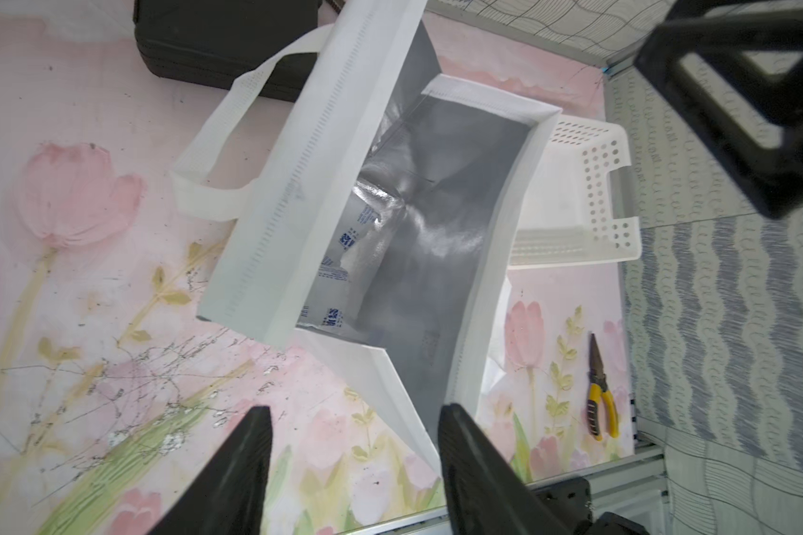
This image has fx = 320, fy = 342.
left or right of the jaws: the black case @ column 214, row 23
=> I'm going with left.
If the gripper moves 600mm in the direction it points, is it still short of the black case @ column 214, row 23, or not? (Y/N)
=> N
in gripper frame, up/down to the black case @ column 214, row 23 in millimetres?
=> I'd say 130mm up.
